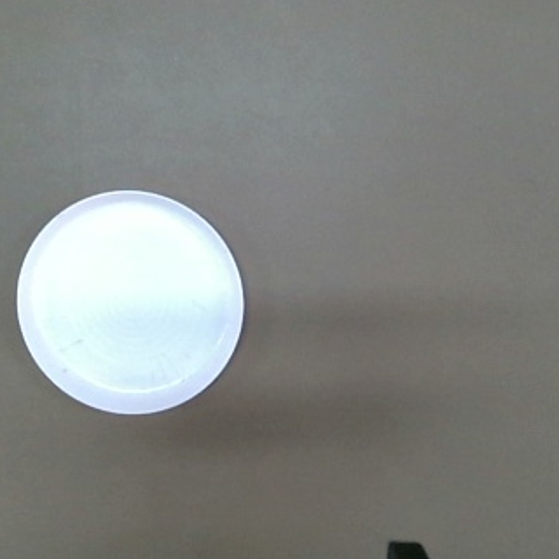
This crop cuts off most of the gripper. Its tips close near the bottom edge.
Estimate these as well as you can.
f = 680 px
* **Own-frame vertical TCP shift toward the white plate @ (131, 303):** up
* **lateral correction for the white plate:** left
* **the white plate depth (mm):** 556
